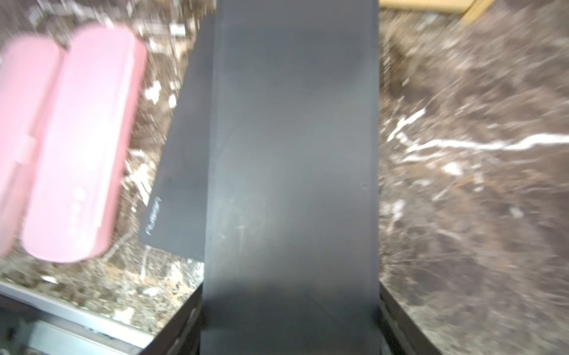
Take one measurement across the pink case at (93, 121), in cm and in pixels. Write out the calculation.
True size ≈ 21.4 cm
Edge pixels: (60, 262), (116, 27)
Size in the image = √((116 - 60)² + (262 - 27)²) = 242 px
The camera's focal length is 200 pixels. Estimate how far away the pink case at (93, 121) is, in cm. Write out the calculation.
Distance = focal length × true size / size in the image = 200 × 21.4 / 242 = 17.7 cm
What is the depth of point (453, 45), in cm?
17.8
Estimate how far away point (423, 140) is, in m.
0.17
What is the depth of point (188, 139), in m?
0.17
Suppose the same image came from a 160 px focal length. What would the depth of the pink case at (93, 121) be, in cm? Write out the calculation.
Distance = focal length × true size / size in the image = 160 × 21.4 / 242 = 14.1 cm
